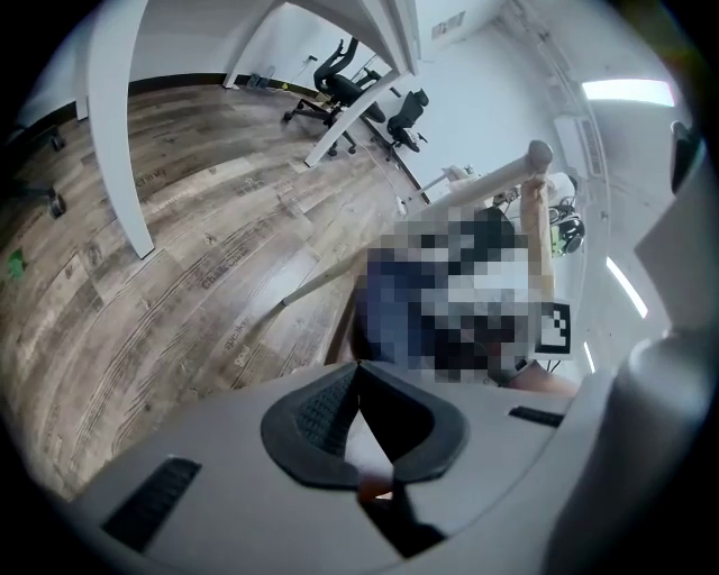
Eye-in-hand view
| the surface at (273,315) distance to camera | 503 mm |
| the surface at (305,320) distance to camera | 575 mm |
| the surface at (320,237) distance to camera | 754 mm |
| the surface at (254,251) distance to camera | 518 mm |
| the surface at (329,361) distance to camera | 153 mm |
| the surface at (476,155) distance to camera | 2023 mm |
